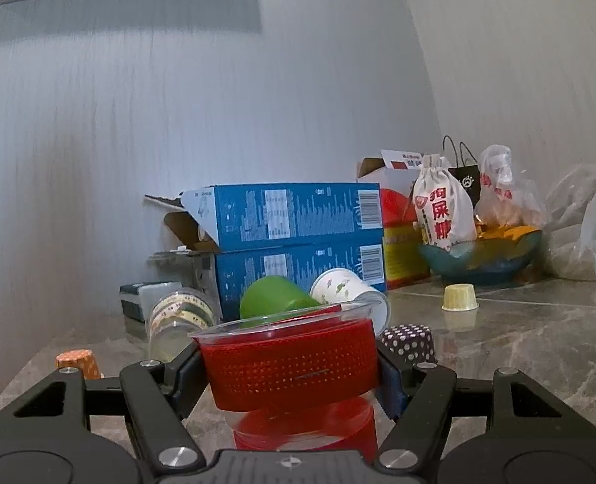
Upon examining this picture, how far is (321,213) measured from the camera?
0.62 metres

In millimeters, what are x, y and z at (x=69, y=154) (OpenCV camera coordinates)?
(-482, -193, 667)

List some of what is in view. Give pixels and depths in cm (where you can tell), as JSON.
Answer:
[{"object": "orange cup", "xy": [77, 361]}, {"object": "red sleeve", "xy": [292, 369], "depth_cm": 11.0}, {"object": "small yellow cup", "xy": [459, 297], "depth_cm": 42.5}, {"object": "marble table", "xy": [536, 357], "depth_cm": 23.2}]

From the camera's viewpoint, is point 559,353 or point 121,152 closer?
point 559,353

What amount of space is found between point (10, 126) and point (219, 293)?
609 mm

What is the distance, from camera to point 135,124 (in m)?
0.74

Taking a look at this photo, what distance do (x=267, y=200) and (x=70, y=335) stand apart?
391 millimetres

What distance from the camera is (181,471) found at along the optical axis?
54 millimetres

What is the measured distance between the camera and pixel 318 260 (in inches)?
24.19

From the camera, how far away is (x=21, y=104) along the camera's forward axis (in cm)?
61.3

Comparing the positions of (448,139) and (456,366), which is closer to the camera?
(456,366)

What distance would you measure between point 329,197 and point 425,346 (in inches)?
16.03

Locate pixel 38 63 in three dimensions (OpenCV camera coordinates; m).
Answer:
(-0.589, -0.421, 0.628)

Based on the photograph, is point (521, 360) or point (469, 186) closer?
point (521, 360)

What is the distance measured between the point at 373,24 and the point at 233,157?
705mm

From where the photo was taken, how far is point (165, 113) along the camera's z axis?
2.520 feet

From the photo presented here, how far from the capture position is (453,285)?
44.6 cm

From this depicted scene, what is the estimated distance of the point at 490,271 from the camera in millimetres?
553
